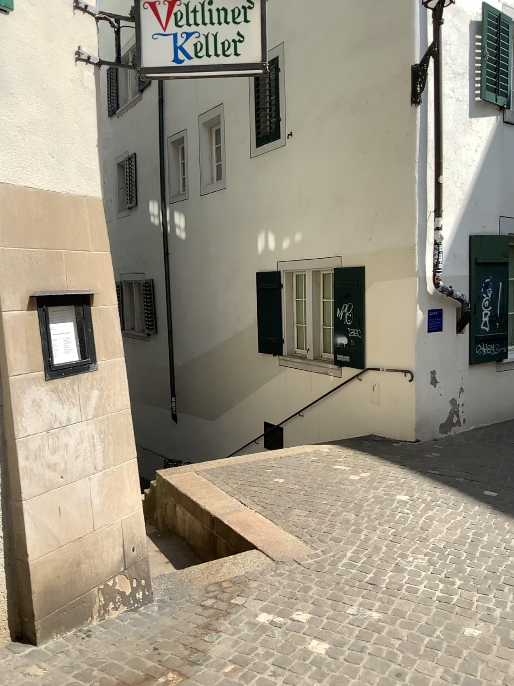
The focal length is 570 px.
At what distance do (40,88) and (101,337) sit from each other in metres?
1.30

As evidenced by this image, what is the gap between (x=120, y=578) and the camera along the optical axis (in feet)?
10.6

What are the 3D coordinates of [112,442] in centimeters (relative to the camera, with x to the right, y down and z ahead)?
(-82, 57, 322)

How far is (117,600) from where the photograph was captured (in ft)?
10.5

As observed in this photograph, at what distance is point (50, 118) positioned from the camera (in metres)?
2.90

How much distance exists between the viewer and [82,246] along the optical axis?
122 inches

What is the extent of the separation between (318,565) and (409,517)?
106 cm

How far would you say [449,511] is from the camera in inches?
181

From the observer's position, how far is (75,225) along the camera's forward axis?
3045mm

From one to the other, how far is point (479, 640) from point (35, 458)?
7.98 feet

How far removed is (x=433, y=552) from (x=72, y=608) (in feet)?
7.75

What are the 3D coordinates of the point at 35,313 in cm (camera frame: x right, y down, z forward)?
(-110, -14, 282)

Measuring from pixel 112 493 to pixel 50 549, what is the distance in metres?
0.45

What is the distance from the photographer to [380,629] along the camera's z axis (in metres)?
3.02

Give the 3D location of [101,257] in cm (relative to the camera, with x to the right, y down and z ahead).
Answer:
(-88, -47, 320)

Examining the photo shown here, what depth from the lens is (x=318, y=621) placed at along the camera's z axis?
3100 mm

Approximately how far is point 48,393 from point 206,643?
1494mm

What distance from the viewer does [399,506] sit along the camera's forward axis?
15.6 ft
